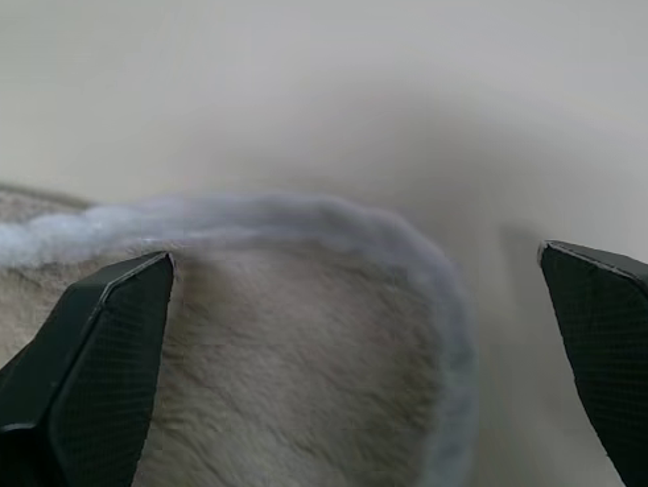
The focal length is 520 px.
Which is farther away in this picture, the surface at (268, 326) or the surface at (98, 343)? Use a full sentence.
Comparing how far the surface at (268, 326) and the surface at (98, 343) are from the camera, the farther is the surface at (268, 326).
Q: distance between the surface at (206, 298) and the surface at (210, 194), in centimetres? Use a full sentence.
Going straight from the surface at (206, 298) to the surface at (210, 194) covers 2.2 cm.
Depth estimate for the surface at (371, 333), please. [centimetres] Use a full sentence.
The surface at (371, 333) appears at a camera distance of 9.9 cm.
What's the camera depth reading for the surface at (206, 298), in centimetres? Use a full sentence.
The estimated depth of the surface at (206, 298) from the camera is 10.3 cm.
Compute the depth of the surface at (210, 194) in camera coordinates. [centimetres] Use a full sentence.
In camera coordinates, the surface at (210, 194) has a depth of 11.0 cm.
How far away does the surface at (498, 226) sit from the point where this was shot, in centimetres? Use a full sentence.
The range from the camera to the surface at (498, 226) is 10.9 cm.
Need depth of the surface at (387, 404) from the camera. [centimetres] Use a full sentence.
Along the camera's viewing axis, the surface at (387, 404) is 9.3 cm out.
